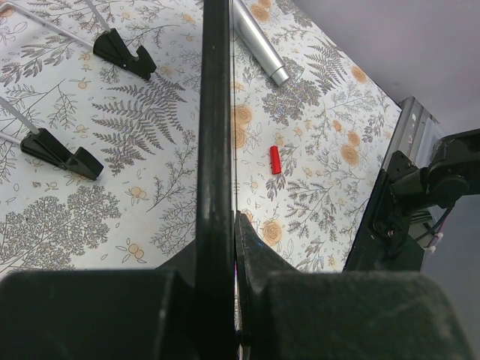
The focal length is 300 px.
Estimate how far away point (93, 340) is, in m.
0.029
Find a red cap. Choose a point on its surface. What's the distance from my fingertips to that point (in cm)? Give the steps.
Where the fingertips would meet: at (231, 218), depth ≈ 14.9 cm
Red cap: at (274, 150), depth ≈ 41.2 cm
Ahead = object depth - fingertip depth = 41.2 - 14.9 = 26.3 cm
Right of the fingertips ≈ 5.7 cm
Down from the fingertips ≈ -6.3 cm
Total distance = √(ahead² + right² + down²) = √(26.3² + 5.7² + (-6.3)²) = 27.6 cm
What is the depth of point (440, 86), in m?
0.619
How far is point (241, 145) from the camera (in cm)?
40.1
